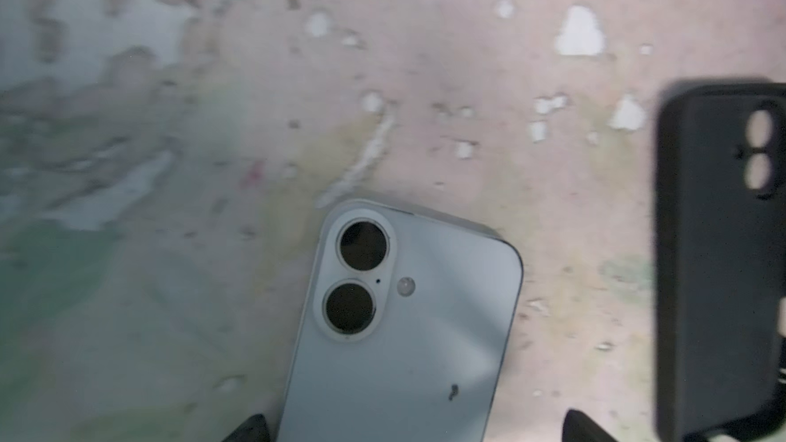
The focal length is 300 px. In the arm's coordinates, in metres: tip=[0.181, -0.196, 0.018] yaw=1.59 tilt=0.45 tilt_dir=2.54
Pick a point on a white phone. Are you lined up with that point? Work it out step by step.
White phone: at (412, 301)
Spot straight below the gripper: (411, 426)
Gap right in the image ≈ 0.000 m
Gap up in the image ≈ 0.038 m
Image right, in the arm's axes = (cos(yaw), sin(yaw)) = (cos(1.59), sin(1.59)) = (-0.019, 1.000)
Image up, in the arm's axes = (-sin(yaw), cos(yaw)) = (-1.000, -0.019)
Move = gap right × image right + gap up × image up = 0.000 × (-0.019, 1.000) + 0.038 × (-1.000, -0.019) = (-0.038, -0.001) m
Goal = tip + move = (0.181, -0.196) + (-0.038, -0.001) = (0.143, -0.197) m
Distance to move = √((-0.038)² + (-0.001)²) = 0.038 m
Lined up (within 0.02 m)? 0.038 ≥ 0.02, so no
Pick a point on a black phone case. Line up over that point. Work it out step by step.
Black phone case: at (732, 232)
Spot straight below the gripper: (411, 426)
Gap right in the image ≈ 0.155 m
Gap up in the image ≈ 0.054 m
Image right, in the arm's axes = (cos(yaw), sin(yaw)) = (cos(1.59), sin(1.59)) = (-0.019, 1.000)
Image up, in the arm's axes = (-sin(yaw), cos(yaw)) = (-1.000, -0.019)
Move = gap right × image right + gap up × image up = 0.155 × (-0.019, 1.000) + 0.054 × (-1.000, -0.019) = (-0.057, 0.154) m
Goal = tip + move = (0.181, -0.196) + (-0.057, 0.154) = (0.124, -0.042) m
Distance to move = √((-0.057)² + 0.154²) = 0.164 m
Lined up before moving (within 0.02 m)? 0.164 ≥ 0.02, so no
